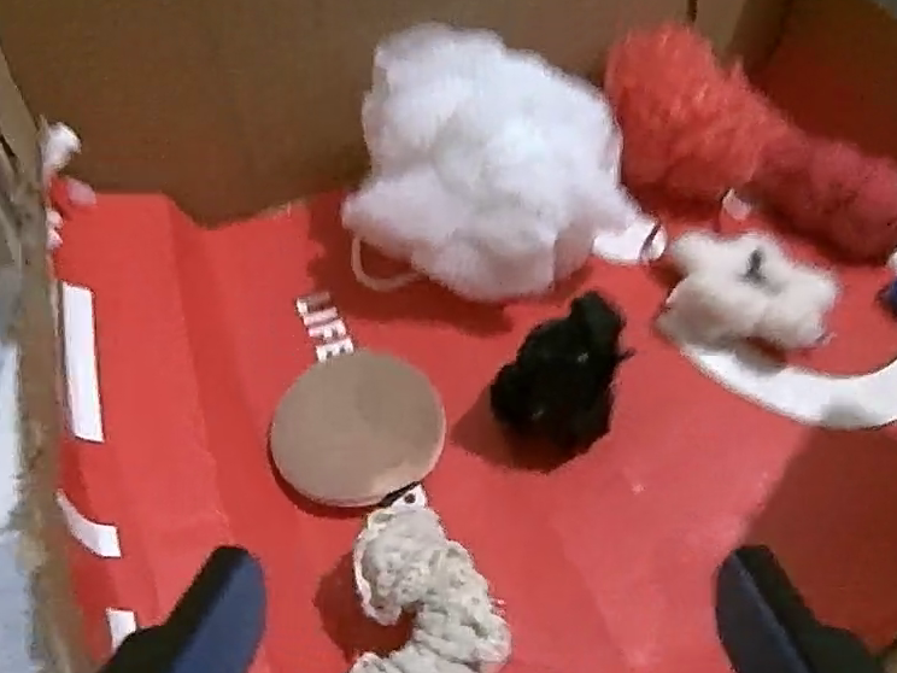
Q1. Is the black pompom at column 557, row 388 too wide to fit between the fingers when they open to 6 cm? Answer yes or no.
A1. No.

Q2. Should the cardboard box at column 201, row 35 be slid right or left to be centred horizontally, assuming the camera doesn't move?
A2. right

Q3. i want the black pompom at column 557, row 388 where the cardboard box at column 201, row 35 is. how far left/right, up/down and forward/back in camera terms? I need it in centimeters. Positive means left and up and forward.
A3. [12, 12, 2]

